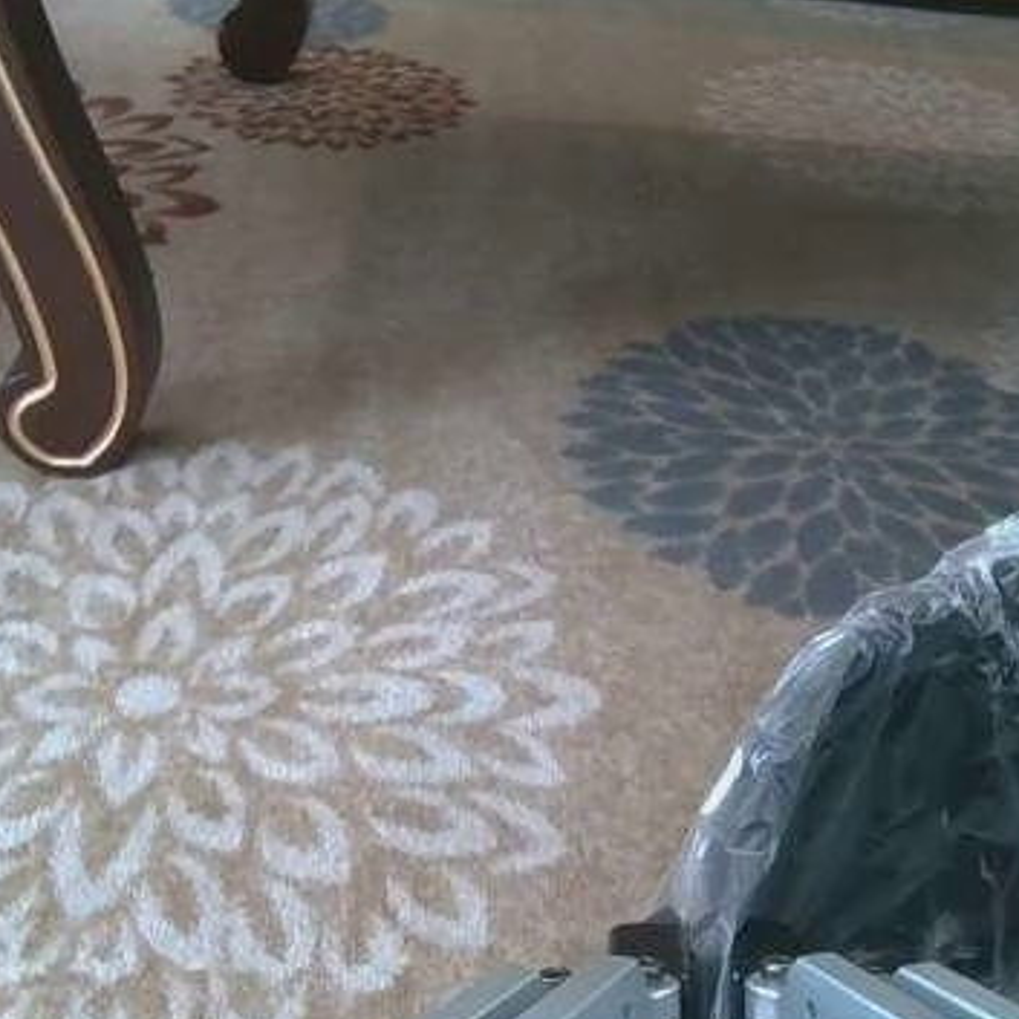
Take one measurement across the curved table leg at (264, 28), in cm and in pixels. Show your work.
Physical size ≈ 8.6 cm
Endpoints: (220, 28), (307, 28)
Size in the image = 307 − 220 = 87 px
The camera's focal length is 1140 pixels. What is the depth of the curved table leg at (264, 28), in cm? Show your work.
Distance = focal length × physical size / size in the image = 1140 × 8.6 / 87 = 112.7 cm
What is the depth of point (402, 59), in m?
1.277
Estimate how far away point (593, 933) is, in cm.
51.2
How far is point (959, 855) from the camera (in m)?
0.231
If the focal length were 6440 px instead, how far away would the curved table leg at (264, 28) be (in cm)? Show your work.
Distance = focal length × physical size / size in the image = 6440 × 8.6 / 87 = 636.6 cm
